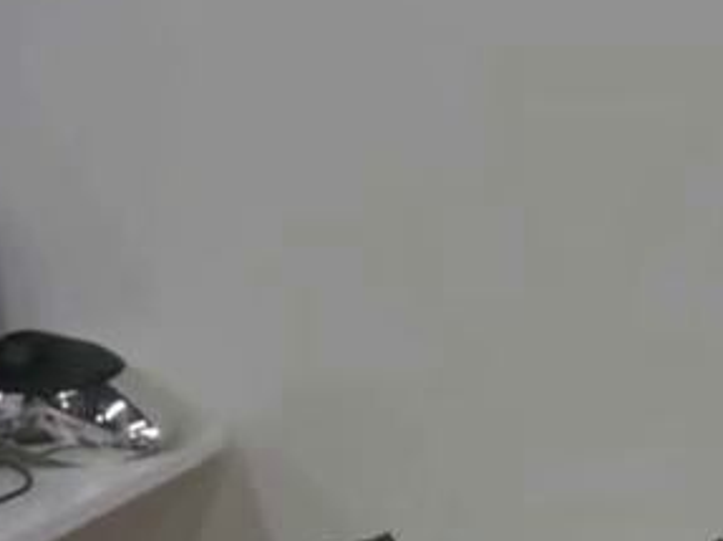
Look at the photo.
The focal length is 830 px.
Query: Tell me the distance from the viewpoint to the spot at pixel x=86, y=416.
[a] 78.0 centimetres
[b] 128.9 centimetres
[c] 28.5 centimetres
[d] 47.2 centimetres
Result: [a] 78.0 centimetres
Query: What depth does the camera see the spot at pixel x=331, y=449 at?
[a] 79.0 centimetres
[b] 48.3 centimetres
Result: [a] 79.0 centimetres
Query: how about the spot at pixel x=681, y=328, is it farther than 200 centimetres from the camera
[a] No
[b] Yes
Result: [a] No
Query: Tell me the distance from the camera to the spot at pixel x=346, y=51.
[a] 155.7 centimetres
[b] 623.4 centimetres
[c] 311.5 centimetres
[d] 77.8 centimetres
Result: [d] 77.8 centimetres
